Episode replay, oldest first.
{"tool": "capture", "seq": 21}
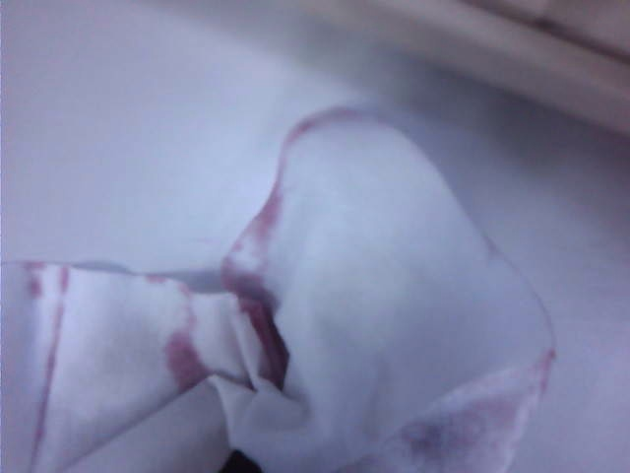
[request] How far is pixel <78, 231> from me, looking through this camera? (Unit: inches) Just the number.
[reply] 3.9
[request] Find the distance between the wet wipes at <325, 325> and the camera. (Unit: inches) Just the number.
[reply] 3.7
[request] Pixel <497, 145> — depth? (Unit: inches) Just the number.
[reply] 3.9
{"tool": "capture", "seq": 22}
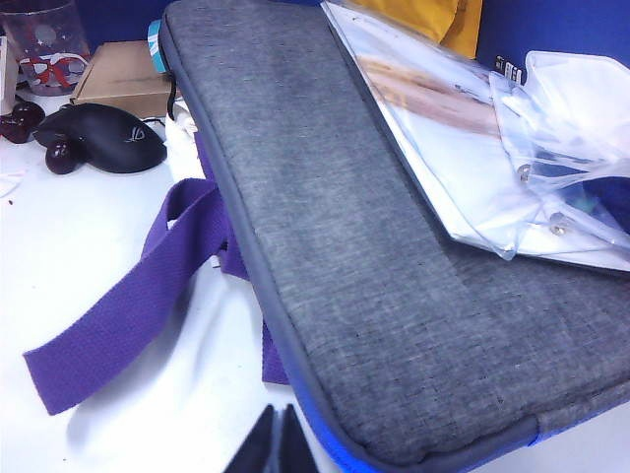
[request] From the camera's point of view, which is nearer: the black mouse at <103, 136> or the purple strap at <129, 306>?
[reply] purple strap
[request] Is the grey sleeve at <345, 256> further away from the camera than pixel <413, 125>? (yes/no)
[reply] No.
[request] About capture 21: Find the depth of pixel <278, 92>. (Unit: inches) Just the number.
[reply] 3.9
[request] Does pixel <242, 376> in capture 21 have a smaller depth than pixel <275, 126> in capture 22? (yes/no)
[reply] Yes.
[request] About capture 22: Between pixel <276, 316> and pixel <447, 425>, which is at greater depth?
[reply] pixel <276, 316>
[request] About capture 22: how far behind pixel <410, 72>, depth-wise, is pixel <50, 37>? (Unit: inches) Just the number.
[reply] 7.6
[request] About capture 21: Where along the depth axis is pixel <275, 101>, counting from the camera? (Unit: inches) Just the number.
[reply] 3.9
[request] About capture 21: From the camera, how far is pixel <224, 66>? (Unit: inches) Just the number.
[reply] 3.9
